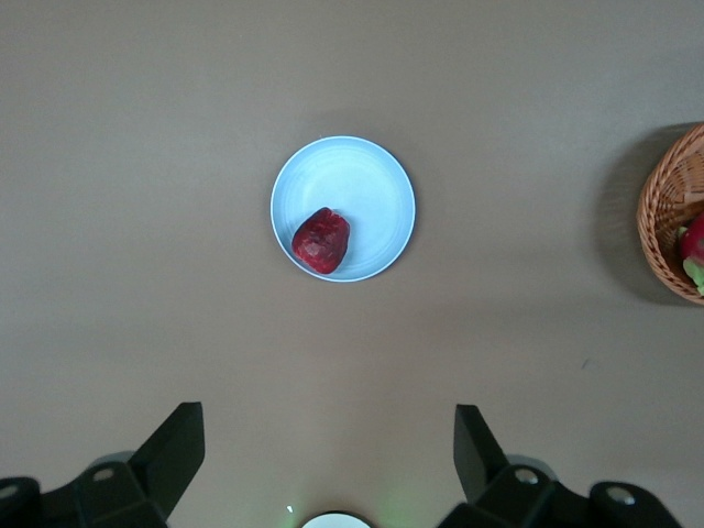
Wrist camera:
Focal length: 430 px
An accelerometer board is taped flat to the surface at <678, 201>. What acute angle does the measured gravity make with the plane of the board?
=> 80 degrees
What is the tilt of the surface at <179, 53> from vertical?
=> 90 degrees
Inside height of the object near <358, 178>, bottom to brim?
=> 1.9 cm
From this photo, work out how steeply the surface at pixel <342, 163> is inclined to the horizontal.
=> 7 degrees
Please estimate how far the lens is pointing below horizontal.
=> 80 degrees
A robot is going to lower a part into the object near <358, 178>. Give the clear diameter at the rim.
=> 18.7 cm
